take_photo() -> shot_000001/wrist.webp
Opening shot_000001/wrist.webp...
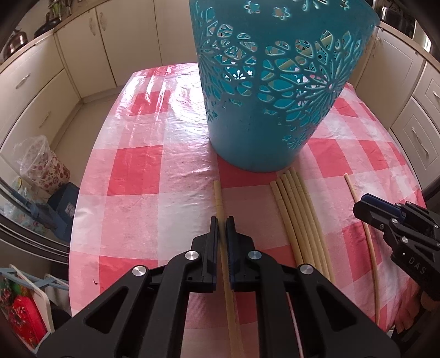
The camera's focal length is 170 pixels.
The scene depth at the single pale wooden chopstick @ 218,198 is 142 millimetres.
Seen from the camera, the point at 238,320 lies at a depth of 91 millimetres.
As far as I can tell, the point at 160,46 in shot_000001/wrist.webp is 744 millimetres from the camera.
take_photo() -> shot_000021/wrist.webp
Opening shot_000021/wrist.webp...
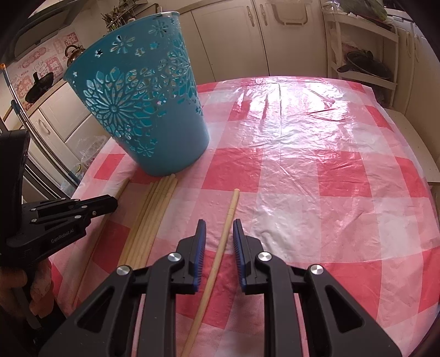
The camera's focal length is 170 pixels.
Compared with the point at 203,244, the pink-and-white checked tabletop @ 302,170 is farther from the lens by 43 millimetres.
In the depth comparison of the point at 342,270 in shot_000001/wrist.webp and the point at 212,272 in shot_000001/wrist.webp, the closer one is the point at 212,272 in shot_000001/wrist.webp.
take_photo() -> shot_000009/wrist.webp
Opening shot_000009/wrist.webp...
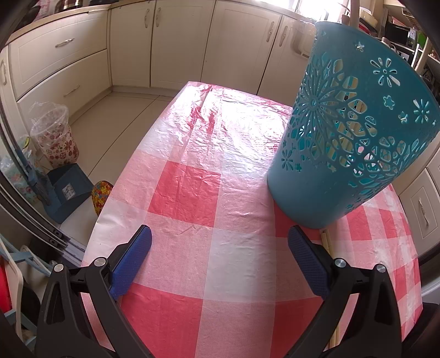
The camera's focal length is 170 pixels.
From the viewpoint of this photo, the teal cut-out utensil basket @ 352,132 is 72 millimetres away.
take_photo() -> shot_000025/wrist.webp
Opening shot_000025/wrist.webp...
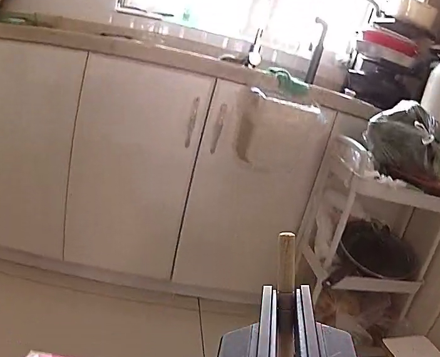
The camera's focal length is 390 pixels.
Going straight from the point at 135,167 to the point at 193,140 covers 187 millimetres.
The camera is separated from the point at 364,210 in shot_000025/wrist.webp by 1150 millimetres.
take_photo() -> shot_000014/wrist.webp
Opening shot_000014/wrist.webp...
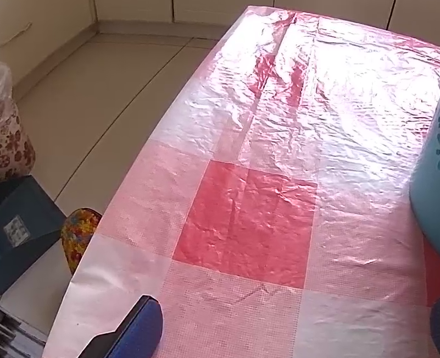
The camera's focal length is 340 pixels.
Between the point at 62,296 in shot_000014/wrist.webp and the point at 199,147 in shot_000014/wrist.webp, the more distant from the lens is the point at 62,296 in shot_000014/wrist.webp.
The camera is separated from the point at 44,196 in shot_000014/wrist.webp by 726 millimetres.
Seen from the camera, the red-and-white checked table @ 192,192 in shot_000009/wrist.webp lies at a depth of 146 millimetres.
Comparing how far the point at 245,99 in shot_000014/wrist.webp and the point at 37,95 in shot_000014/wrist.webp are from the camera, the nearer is the point at 245,99 in shot_000014/wrist.webp.
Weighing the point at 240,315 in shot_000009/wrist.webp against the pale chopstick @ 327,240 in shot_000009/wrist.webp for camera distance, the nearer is the point at 240,315 in shot_000009/wrist.webp.
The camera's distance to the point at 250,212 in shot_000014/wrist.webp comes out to 150 millimetres.
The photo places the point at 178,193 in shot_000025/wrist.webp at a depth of 1149 millimetres.
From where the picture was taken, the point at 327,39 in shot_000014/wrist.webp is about 264 millimetres away.
